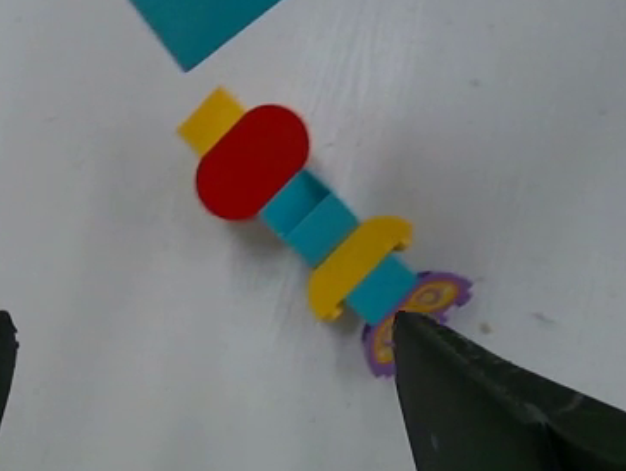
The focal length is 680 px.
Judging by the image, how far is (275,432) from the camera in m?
0.355

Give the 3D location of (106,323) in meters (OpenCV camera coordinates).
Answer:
(-0.120, 0.051, 0.380)

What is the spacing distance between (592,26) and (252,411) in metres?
0.267

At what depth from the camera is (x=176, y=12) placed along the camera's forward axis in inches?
4.80

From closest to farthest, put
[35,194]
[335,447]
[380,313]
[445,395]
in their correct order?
[445,395], [380,313], [335,447], [35,194]

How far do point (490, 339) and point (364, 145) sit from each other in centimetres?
12.1

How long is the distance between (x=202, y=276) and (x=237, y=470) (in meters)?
0.106

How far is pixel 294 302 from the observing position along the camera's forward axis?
0.367m

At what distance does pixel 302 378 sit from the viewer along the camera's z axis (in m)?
0.358

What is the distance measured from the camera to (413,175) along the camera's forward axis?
0.370 meters

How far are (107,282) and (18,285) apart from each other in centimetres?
6.1

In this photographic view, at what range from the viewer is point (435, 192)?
0.366 m

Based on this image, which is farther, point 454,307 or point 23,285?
point 23,285

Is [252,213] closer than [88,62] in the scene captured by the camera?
Yes

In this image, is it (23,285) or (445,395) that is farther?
(23,285)

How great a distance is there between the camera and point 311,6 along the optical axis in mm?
398

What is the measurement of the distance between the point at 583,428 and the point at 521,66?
31.7cm

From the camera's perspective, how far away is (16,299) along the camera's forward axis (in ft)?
1.286

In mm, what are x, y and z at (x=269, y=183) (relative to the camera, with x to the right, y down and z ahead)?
(-21, -25, 325)

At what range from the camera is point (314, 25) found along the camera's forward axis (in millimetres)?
395

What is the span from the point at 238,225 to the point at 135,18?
0.153m

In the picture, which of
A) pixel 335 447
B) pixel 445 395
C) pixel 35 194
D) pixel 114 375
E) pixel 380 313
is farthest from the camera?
pixel 35 194

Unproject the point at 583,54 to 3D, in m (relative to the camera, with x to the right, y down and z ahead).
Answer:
(0.138, -0.093, 0.368)
